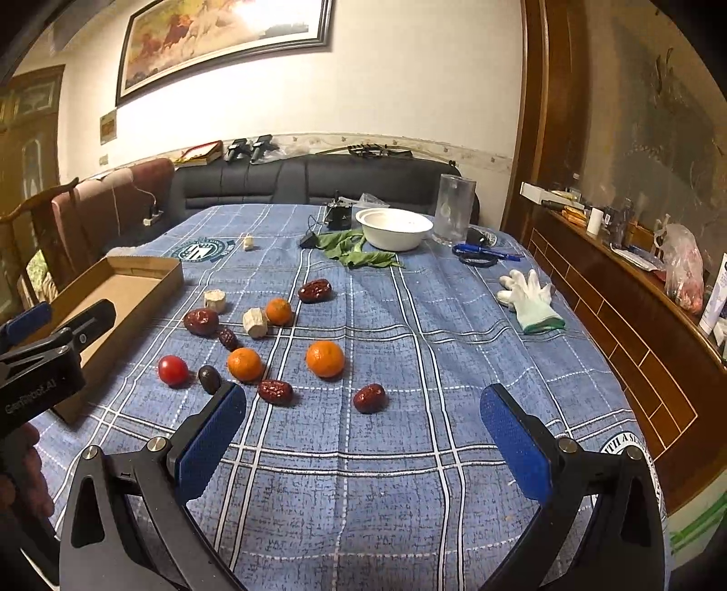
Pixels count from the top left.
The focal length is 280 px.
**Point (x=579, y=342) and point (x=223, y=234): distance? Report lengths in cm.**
68.5 cm.

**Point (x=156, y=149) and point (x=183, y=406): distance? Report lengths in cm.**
222.4 cm.

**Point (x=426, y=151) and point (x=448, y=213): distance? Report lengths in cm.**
107.4 cm.

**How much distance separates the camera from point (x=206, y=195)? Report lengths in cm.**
135.6 cm.

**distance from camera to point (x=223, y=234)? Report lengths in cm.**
55.1 cm.

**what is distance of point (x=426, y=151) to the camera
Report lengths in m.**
1.373 m.

